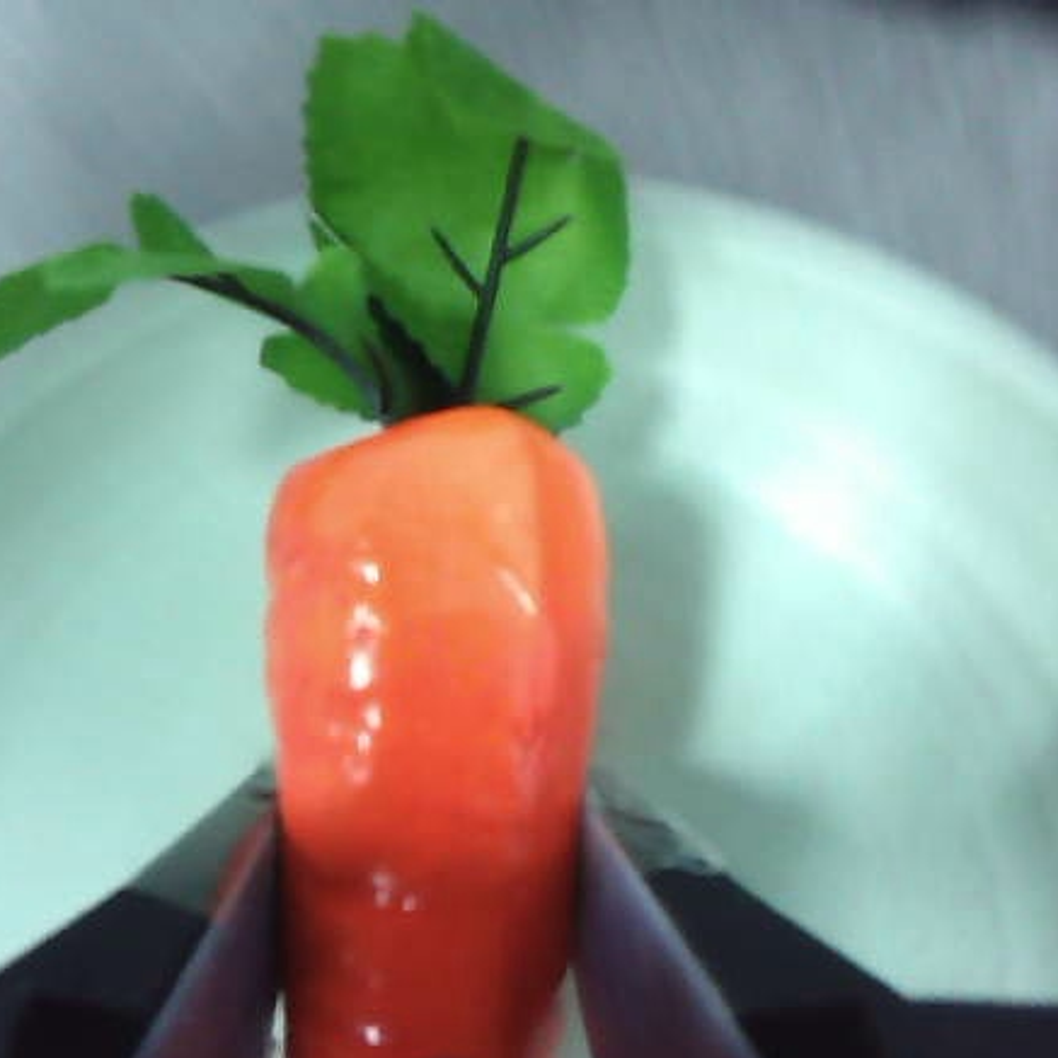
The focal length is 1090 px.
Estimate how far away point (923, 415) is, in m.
0.153
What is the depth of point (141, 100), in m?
0.211
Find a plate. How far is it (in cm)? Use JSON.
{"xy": [899, 664], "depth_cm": 14.4}
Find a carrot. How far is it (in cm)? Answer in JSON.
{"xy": [437, 545], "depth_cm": 11.1}
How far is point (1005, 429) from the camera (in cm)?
15.2
